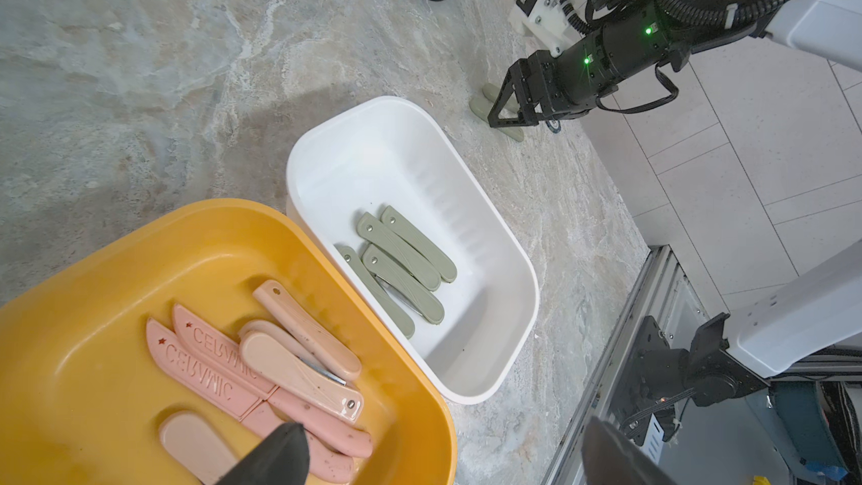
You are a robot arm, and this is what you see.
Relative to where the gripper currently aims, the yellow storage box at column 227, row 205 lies 13.3 centimetres left and 1.1 centimetres up.
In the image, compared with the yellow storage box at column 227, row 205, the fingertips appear lower.
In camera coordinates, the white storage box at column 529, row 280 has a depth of 34.5 centimetres.
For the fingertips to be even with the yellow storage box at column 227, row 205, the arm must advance 12.7 centimetres.
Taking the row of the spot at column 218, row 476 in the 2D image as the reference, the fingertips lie above it.
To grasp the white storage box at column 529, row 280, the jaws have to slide right.
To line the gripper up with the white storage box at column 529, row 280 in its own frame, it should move 7.9 centimetres right and 10.6 centimetres down.
